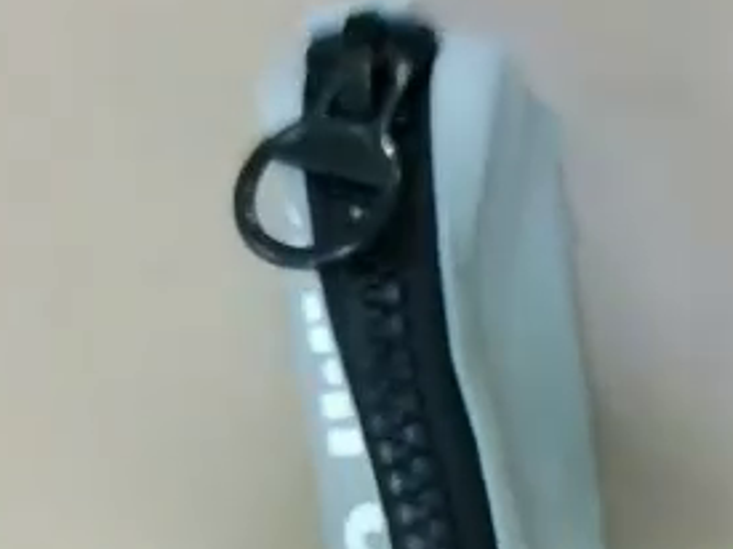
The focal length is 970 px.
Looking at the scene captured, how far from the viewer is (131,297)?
31.9 cm

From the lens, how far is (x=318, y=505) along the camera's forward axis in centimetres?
30.9

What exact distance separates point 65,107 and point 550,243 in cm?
17.2

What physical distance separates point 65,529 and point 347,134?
0.186 metres

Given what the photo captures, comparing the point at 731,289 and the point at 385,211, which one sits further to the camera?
the point at 731,289

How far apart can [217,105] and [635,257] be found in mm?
144

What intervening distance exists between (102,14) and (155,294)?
3.96 inches

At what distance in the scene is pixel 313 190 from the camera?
22.5cm

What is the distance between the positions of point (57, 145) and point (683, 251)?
212 mm

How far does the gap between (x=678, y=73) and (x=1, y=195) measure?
0.233 m

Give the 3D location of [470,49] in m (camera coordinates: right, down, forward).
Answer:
(0.026, -0.056, 0.234)

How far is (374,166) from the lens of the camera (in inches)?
8.55

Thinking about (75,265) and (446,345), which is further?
(75,265)

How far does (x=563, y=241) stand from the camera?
0.299 metres

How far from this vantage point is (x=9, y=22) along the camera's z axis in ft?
1.078

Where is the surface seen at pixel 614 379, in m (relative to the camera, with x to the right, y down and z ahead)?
(0.078, 0.032, 0.297)

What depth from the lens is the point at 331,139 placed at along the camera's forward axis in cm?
22.2

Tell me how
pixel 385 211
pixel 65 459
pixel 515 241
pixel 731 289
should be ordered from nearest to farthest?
pixel 385 211
pixel 515 241
pixel 731 289
pixel 65 459

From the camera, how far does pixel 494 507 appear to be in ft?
0.712

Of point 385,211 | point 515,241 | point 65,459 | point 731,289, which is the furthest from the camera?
point 65,459

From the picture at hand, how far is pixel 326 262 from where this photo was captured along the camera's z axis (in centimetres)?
21.2

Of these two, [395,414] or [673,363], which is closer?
[395,414]

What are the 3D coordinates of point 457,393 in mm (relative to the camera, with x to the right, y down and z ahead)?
(20, 26, 215)
